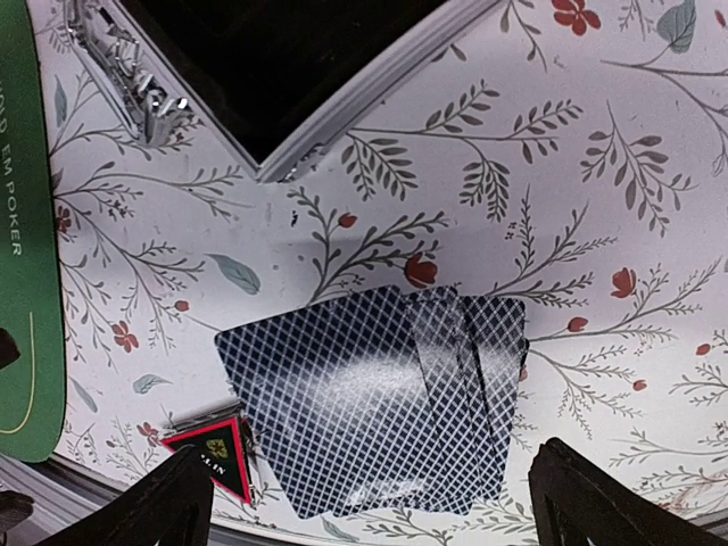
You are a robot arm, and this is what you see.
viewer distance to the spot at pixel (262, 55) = 0.121 meters
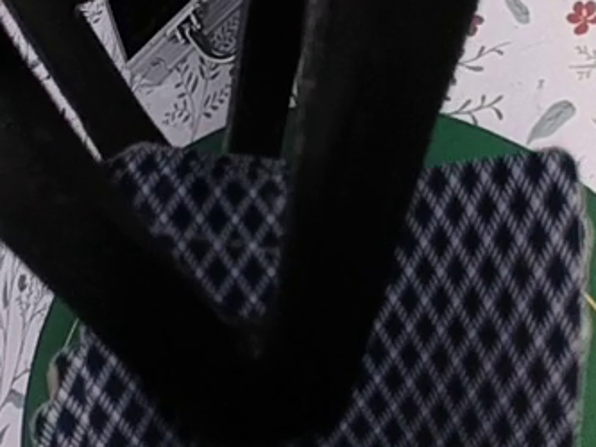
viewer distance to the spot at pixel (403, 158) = 0.051 meters
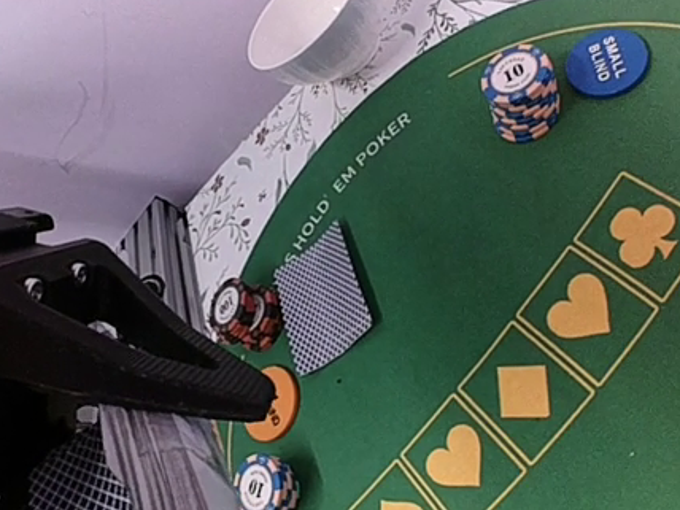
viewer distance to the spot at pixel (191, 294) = 0.456 meters
